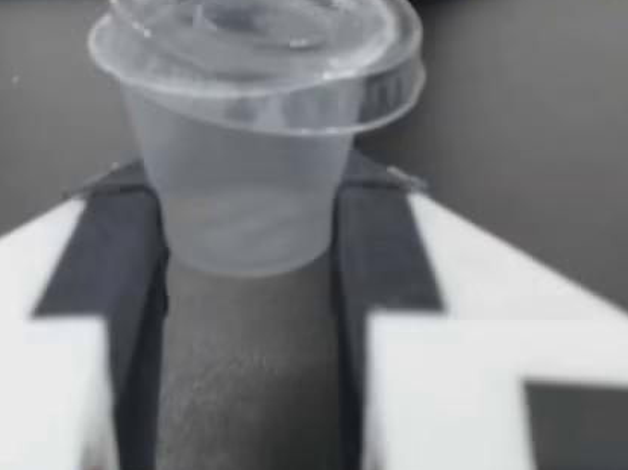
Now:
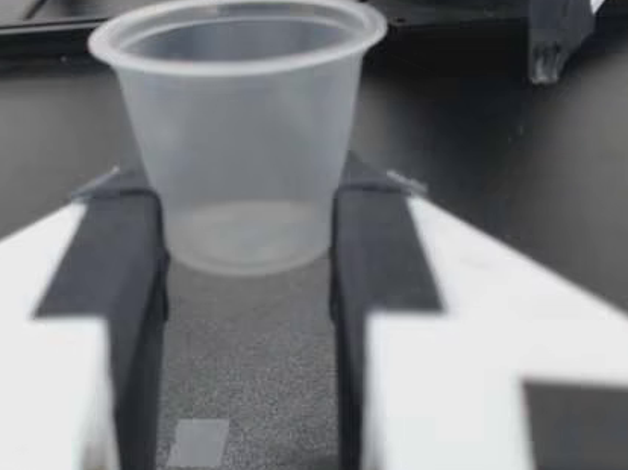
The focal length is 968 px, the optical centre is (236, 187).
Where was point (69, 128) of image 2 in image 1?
out of view
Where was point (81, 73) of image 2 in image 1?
out of view
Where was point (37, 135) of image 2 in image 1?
out of view
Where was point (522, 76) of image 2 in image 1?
hidden
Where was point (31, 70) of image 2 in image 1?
out of view
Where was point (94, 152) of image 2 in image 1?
out of view
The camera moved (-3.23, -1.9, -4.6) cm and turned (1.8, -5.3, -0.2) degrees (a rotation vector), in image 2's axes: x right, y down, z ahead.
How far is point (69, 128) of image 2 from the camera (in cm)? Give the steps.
In image 1: out of view, so can't triangulate
Estimated depth ≈ 55.0 cm
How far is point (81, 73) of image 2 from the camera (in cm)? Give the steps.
In image 1: out of view, so can't triangulate
Estimated depth ≈ 61.8 cm
